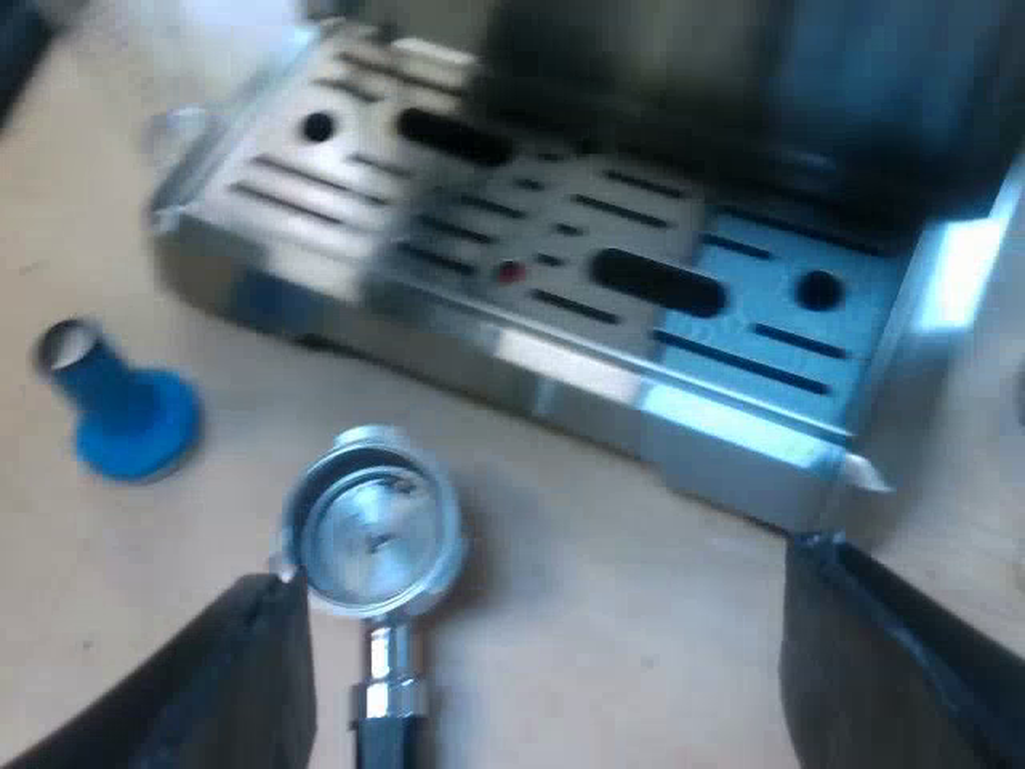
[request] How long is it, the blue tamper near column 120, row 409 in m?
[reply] About 0.072 m, I think.
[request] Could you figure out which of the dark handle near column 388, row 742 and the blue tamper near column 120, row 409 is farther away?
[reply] It would be the blue tamper.
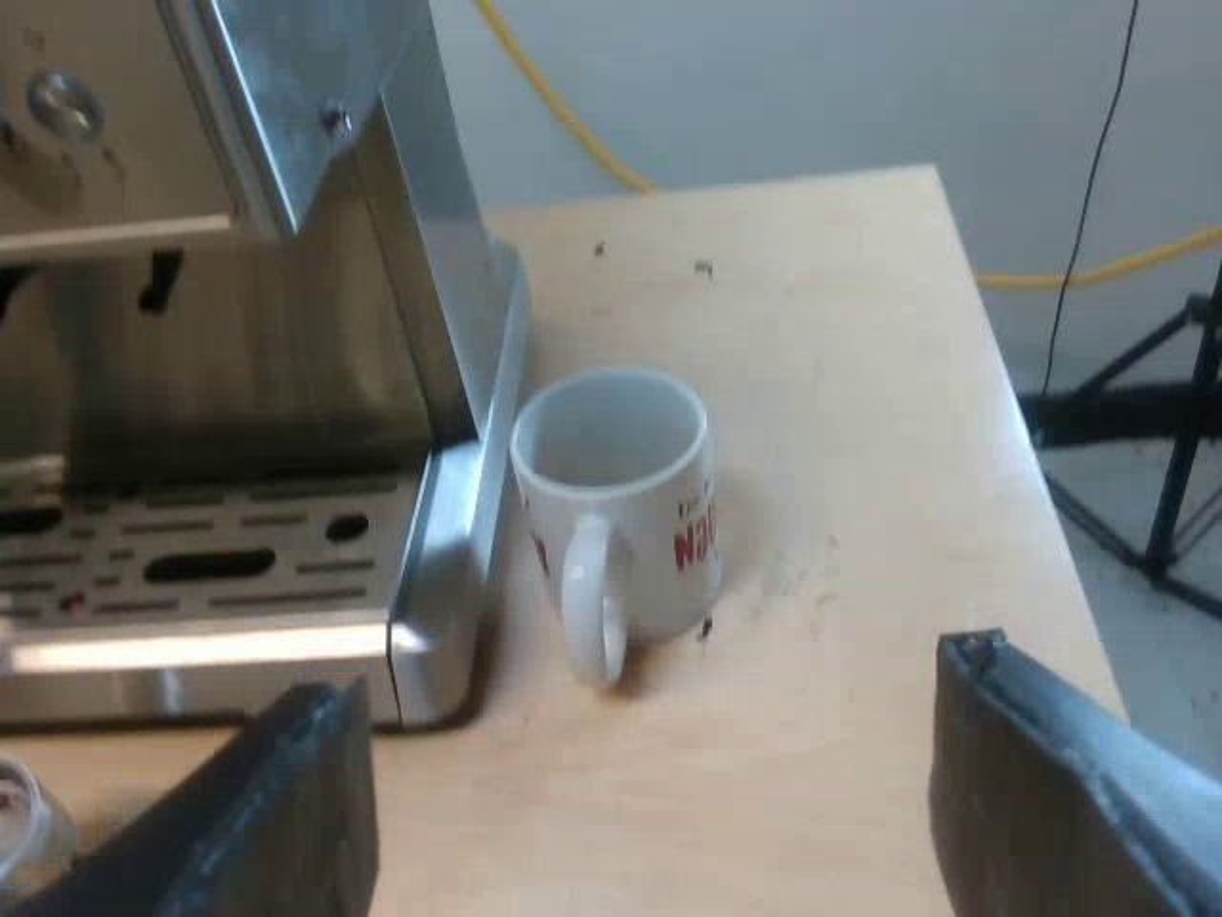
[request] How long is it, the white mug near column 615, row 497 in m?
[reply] About 0.122 m, I think.
